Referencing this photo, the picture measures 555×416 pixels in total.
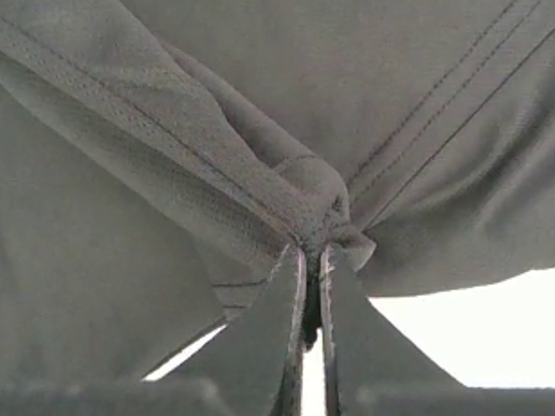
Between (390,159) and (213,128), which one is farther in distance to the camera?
(390,159)

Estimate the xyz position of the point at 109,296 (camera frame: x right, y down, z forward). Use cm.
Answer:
(-5.8, 3.0, 25.3)

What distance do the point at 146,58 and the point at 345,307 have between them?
122 mm

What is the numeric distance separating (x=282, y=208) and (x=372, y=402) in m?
0.159

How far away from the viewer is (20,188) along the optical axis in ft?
0.814

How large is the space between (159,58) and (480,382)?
16.4 cm

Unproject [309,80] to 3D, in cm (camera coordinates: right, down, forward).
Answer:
(1.1, -4.3, 23.5)

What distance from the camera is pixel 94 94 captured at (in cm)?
20.3

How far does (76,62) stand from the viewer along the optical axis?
0.663ft

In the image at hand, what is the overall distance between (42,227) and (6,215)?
13 millimetres

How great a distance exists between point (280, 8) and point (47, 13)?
74mm

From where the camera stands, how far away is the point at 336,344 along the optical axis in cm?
9.3

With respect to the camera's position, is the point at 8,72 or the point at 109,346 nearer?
the point at 8,72

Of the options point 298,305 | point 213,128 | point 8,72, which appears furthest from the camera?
point 8,72

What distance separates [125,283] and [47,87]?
0.074m

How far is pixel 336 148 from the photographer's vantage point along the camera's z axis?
239 millimetres

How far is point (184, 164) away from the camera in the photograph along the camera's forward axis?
7.94 inches

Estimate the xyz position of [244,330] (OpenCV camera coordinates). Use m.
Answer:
(-0.004, 0.017, 0.099)

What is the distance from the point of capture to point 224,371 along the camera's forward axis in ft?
0.277

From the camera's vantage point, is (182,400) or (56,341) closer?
(182,400)

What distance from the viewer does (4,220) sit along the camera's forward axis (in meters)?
0.249

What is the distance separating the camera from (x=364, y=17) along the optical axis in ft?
0.762

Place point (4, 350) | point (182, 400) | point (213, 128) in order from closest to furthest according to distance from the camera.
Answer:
point (182, 400), point (213, 128), point (4, 350)
